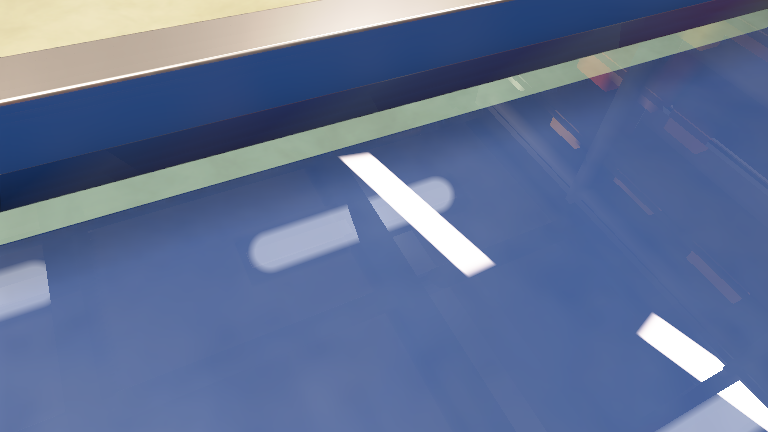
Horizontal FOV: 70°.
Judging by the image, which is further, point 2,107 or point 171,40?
point 171,40

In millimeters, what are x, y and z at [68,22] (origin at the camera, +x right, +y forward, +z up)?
(-971, 1676, 596)

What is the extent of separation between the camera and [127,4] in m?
1.766

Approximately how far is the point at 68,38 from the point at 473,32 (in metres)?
1.731

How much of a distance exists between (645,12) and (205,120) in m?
0.257

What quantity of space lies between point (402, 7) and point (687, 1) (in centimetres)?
19.7

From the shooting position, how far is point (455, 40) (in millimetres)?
265

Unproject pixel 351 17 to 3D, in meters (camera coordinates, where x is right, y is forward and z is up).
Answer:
(-0.014, 0.240, 0.088)

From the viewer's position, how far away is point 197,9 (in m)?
1.777

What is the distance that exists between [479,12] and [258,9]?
5.630 ft

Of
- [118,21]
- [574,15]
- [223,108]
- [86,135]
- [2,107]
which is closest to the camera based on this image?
[2,107]

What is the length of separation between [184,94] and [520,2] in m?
0.165

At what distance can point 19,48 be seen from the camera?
157.3 centimetres

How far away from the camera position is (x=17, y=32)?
5.324 feet

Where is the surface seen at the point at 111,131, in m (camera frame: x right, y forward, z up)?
(-0.108, 0.215, 0.033)

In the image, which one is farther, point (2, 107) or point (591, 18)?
point (591, 18)

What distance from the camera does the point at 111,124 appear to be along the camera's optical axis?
0.213 meters

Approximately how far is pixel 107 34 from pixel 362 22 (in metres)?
1.701

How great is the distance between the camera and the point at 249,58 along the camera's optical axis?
8.66 inches

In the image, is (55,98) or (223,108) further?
(223,108)

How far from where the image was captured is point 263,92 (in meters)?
0.235

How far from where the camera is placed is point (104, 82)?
0.200 m

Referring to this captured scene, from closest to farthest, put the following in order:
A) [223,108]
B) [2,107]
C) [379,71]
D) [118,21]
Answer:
[2,107] < [223,108] < [379,71] < [118,21]
